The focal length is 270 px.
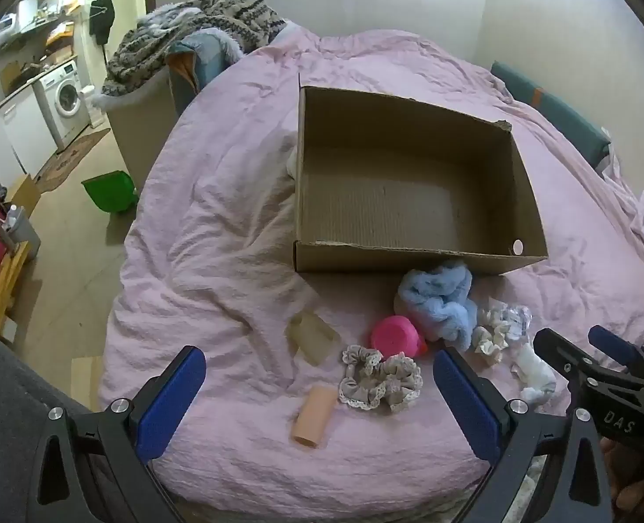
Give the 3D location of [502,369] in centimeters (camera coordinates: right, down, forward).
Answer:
(19.2, 11.3, 22.4)

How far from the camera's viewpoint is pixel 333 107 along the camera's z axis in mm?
279

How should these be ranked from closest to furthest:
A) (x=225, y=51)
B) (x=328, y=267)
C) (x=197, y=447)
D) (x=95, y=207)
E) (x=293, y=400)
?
(x=197, y=447) → (x=293, y=400) → (x=328, y=267) → (x=225, y=51) → (x=95, y=207)

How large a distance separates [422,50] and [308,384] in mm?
1666

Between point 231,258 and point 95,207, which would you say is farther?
point 95,207

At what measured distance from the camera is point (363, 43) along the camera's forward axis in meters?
1.11

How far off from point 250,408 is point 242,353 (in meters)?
0.05

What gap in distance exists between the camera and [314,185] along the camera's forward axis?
0.34 m

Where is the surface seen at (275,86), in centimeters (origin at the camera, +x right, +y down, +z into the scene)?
(-11.8, -45.2, 58.3)

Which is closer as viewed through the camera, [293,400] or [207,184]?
[293,400]

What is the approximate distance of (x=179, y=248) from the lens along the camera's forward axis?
30.7 cm

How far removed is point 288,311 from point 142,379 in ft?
0.54

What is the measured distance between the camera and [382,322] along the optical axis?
0.24 m

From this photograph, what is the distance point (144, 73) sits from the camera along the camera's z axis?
49.7 cm

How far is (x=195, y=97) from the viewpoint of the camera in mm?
438

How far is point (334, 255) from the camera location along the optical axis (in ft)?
0.77

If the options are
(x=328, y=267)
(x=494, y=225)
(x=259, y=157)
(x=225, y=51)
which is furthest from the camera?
(x=225, y=51)

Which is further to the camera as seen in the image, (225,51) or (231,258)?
(225,51)

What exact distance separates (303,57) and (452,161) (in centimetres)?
88.8

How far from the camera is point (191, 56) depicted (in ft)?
1.25

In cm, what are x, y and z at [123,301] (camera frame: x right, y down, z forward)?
(-23.6, 4.6, 25.6)

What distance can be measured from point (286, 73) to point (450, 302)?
822 millimetres

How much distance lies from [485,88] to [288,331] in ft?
4.91
